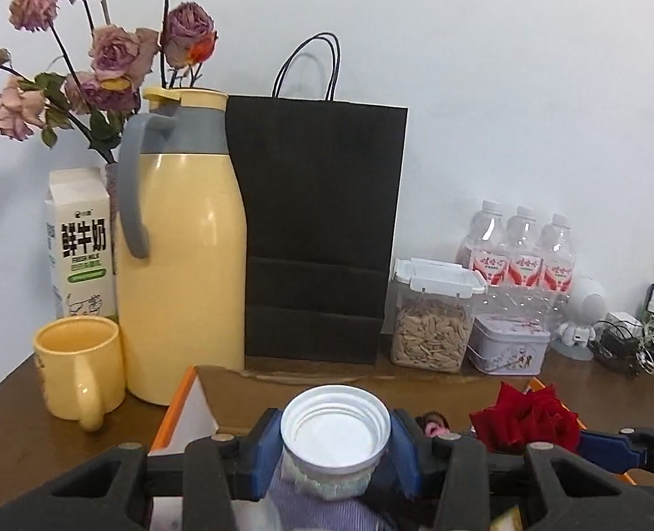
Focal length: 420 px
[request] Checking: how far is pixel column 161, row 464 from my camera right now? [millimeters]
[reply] approximately 90 millimeters
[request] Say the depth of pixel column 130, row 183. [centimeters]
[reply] approximately 31.8 centimeters
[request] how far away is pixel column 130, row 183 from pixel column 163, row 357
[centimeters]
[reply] approximately 17.3 centimeters
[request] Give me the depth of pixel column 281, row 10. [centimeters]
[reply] approximately 55.3 centimeters
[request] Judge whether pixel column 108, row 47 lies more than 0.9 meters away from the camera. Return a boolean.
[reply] false
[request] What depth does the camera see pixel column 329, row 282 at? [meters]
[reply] approximately 0.533 meters
